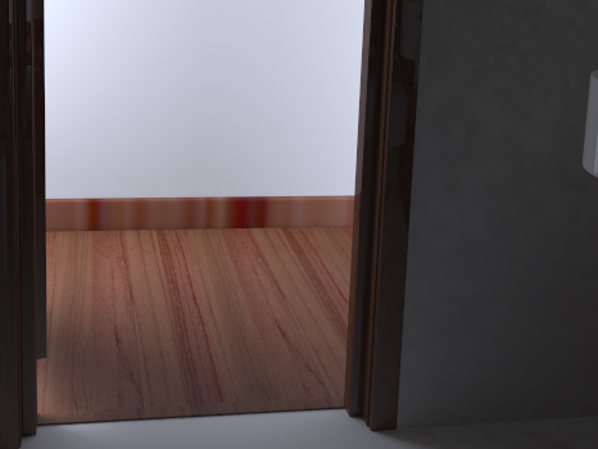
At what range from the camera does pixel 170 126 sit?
3.89m

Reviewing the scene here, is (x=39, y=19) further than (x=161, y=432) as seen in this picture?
No

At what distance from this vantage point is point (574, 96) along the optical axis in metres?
2.42

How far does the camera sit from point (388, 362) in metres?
2.52

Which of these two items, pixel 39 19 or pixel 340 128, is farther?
pixel 340 128

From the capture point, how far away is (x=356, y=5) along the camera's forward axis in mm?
3885

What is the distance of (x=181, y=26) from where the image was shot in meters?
3.80

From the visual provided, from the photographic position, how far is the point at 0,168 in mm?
2252

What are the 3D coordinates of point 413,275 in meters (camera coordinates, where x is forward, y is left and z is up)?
(2.47, -0.25, -0.11)

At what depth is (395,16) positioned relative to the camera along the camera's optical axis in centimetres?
230

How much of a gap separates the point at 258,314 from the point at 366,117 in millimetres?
954

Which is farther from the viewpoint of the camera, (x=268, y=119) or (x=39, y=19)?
(x=268, y=119)

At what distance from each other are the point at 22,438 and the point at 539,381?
1.14m

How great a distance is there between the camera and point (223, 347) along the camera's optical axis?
299 centimetres

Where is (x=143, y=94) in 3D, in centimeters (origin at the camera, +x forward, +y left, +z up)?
(385, 52, 44)

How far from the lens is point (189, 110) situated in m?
3.89

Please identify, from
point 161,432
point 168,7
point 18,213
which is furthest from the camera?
point 168,7

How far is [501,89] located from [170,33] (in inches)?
66.7

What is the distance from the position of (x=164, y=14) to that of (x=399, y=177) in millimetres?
1643

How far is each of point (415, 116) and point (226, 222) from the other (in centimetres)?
172

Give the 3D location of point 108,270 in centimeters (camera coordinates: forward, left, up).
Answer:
(354, 58, -14)

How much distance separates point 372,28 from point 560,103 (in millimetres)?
438

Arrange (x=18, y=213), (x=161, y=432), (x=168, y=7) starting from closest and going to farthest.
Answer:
(x=18, y=213), (x=161, y=432), (x=168, y=7)
